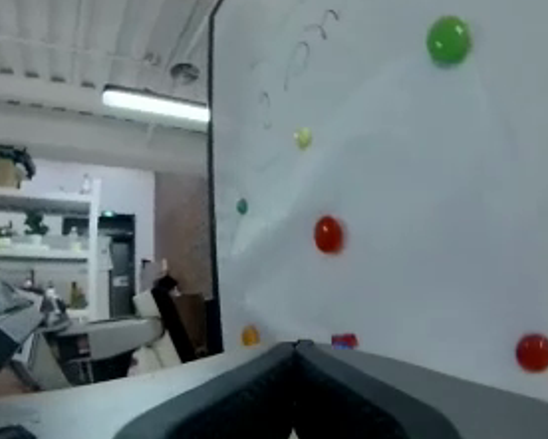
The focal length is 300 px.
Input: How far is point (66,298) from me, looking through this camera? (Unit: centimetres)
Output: 210.0
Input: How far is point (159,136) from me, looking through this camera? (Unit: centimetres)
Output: 295.3
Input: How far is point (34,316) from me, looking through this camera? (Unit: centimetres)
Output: 24.5
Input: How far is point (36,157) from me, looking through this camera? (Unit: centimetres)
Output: 256.3
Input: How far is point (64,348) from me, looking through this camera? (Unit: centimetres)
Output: 25.8
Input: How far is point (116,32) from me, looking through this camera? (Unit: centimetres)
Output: 176.1
